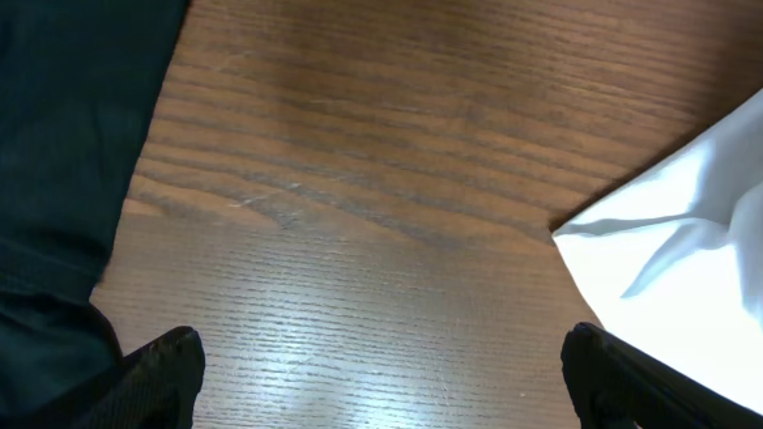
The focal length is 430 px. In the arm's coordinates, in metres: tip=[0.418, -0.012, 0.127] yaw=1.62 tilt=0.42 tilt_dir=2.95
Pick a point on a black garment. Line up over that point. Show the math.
Black garment: pixel (72, 21)
Going straight down, the gripper lands at: (355, 246)
Gap right in the image ≈ -0.139 m
Gap up in the image ≈ 0.111 m
Image right, in the arm's axes = (cos(yaw), sin(yaw)) = (cos(1.62), sin(1.62)) = (-0.049, 0.999)
Image up, in the arm's axes = (-sin(yaw), cos(yaw)) = (-0.999, -0.049)
Move = gap right × image right + gap up × image up = -0.139 × (-0.049, 0.999) + 0.111 × (-0.999, -0.049) = (-0.104, -0.144) m
Goal = tip + move = (0.418, -0.012) + (-0.104, -0.144) = (0.314, -0.156) m
Distance to move = √((-0.104)² + (-0.144)²) = 0.178 m
Lined up before the move (within 0.02 m)? 0.178 ≥ 0.02, so no
